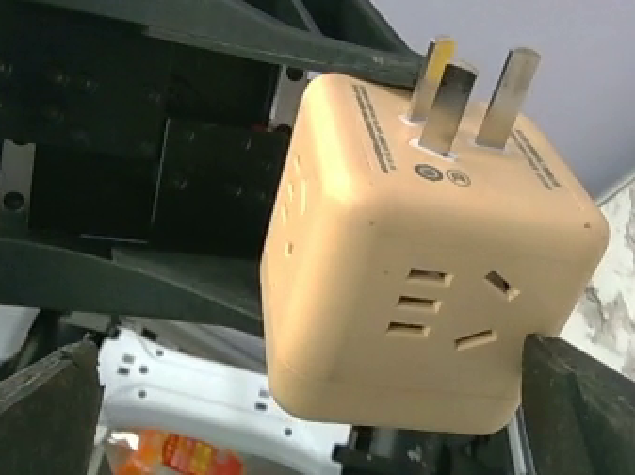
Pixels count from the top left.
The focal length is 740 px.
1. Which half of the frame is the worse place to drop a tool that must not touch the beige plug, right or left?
right
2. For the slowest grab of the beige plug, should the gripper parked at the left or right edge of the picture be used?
left
